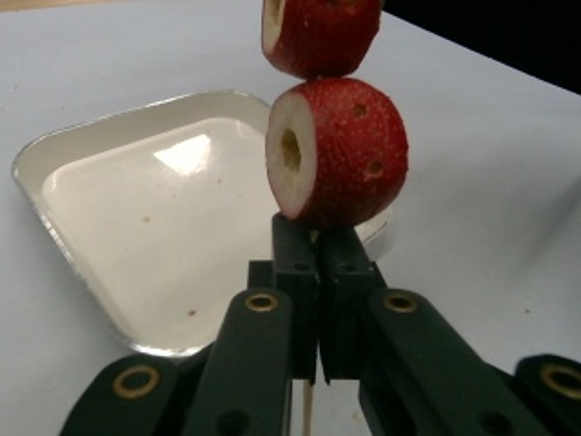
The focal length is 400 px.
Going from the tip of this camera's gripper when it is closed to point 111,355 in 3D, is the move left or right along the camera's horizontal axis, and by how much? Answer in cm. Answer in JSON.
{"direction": "left", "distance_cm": 7.0}

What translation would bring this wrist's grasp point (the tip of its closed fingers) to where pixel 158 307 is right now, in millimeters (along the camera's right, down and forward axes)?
(-57, 29, 45)

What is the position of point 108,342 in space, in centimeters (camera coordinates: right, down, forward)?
(-7.0, 4.8, 14.7)

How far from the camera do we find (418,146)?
0.954 ft

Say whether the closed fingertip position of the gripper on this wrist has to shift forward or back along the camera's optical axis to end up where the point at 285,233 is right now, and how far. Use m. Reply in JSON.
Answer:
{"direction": "back", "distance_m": 0.019}

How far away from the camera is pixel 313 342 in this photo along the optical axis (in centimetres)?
7.9

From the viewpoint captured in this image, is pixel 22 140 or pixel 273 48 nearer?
pixel 273 48

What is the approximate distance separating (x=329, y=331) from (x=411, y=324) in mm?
18

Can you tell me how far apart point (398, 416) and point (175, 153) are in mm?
199

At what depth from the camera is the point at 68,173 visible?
20.4 cm

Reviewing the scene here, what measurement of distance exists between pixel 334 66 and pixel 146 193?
0.472ft

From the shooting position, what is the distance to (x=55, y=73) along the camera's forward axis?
27.7 cm

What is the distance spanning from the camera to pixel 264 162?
0.240m

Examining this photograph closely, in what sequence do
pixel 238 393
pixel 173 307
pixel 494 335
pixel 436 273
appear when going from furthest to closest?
pixel 436 273 → pixel 494 335 → pixel 173 307 → pixel 238 393

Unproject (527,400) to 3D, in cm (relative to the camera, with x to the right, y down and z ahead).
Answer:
(3.3, 2.5, 5.6)

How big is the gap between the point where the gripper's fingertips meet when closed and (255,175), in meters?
0.123

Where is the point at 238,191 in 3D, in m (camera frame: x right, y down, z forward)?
(-0.029, -0.015, 0.217)

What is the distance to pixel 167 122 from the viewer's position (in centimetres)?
24.3

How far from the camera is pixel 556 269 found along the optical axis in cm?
22.1

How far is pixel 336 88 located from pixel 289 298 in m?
0.044

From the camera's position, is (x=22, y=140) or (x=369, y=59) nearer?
(x=22, y=140)

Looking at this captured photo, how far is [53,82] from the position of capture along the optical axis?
0.879 feet

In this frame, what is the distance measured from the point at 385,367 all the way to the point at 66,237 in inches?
6.40

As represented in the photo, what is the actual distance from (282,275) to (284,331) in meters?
0.016

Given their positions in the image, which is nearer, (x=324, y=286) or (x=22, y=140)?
(x=324, y=286)

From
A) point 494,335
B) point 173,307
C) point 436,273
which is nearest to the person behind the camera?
point 173,307

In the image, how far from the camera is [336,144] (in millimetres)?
78
